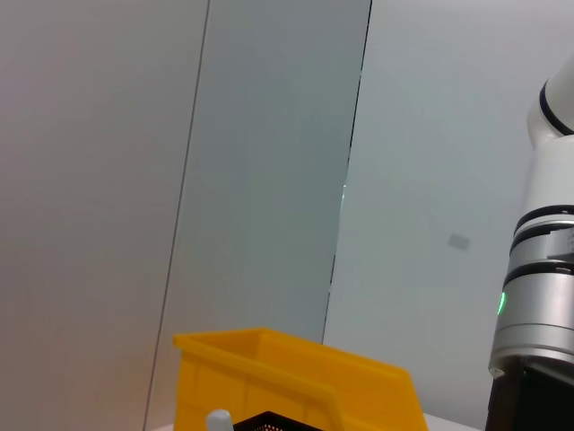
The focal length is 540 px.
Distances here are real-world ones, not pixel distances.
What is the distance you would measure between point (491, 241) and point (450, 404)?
0.265 m

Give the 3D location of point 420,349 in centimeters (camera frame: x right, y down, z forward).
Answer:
(22.5, 21.4, 89.1)

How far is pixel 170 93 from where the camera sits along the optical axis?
570mm

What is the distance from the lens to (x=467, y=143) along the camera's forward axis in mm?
887

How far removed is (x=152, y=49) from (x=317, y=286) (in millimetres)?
499

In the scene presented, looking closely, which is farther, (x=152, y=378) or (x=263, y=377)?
(x=152, y=378)

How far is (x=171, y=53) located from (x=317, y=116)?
32.7 cm

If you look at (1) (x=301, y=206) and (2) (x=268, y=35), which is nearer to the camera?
(2) (x=268, y=35)

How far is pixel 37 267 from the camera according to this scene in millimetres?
463

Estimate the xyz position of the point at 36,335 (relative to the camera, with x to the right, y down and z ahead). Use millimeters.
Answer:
(-208, 100, 469)

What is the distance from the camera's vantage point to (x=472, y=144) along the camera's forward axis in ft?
2.901

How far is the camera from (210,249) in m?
0.653

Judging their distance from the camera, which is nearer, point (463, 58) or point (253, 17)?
point (253, 17)

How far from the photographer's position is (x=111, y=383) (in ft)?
1.792

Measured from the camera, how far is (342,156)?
93.6cm

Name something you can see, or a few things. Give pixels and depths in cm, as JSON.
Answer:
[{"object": "trash can", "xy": [296, 378], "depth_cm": 44.4}]

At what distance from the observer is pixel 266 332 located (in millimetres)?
622

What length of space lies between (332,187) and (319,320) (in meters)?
0.227
